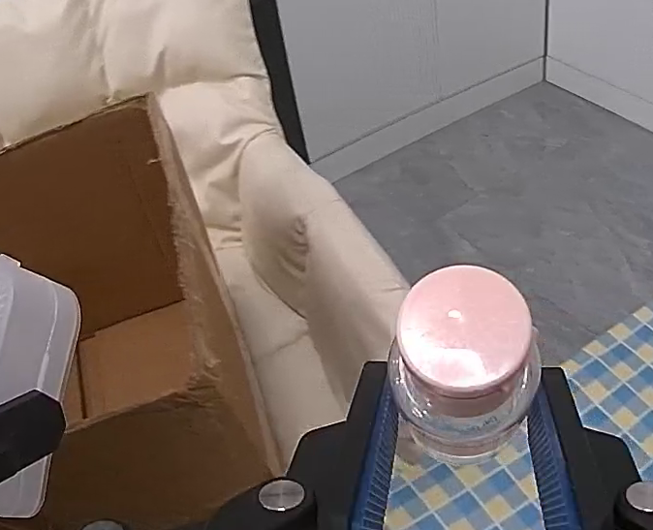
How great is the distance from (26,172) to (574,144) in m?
1.240

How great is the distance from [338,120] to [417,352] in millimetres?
1254

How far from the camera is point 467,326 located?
0.090 meters

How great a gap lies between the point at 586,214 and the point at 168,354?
94.2 cm

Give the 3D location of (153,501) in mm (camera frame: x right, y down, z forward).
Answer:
(-96, 123, 289)

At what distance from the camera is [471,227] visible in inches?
47.11

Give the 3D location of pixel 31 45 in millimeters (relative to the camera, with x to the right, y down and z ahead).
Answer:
(-333, -226, 563)

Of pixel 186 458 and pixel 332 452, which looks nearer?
pixel 332 452

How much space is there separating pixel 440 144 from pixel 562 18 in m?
0.484

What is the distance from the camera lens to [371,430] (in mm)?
102

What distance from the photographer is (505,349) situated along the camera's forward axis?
87 millimetres

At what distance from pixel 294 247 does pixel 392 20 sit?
91.1 cm

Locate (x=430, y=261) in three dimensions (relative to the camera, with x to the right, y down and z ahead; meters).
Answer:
(0.203, -0.008, 1.155)

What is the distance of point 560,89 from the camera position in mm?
1514

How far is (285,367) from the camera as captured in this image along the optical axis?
1.704ft

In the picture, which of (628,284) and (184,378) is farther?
(628,284)

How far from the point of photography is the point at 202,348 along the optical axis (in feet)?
0.851

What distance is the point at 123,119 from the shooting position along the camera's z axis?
43.7 centimetres

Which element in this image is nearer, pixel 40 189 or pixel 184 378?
pixel 40 189

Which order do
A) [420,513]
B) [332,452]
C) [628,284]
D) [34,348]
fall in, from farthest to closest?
[628,284] → [420,513] → [34,348] → [332,452]

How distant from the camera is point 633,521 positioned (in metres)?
0.069

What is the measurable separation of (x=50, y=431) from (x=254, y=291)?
1.376 ft

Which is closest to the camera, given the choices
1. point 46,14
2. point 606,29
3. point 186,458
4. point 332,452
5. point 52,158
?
point 332,452
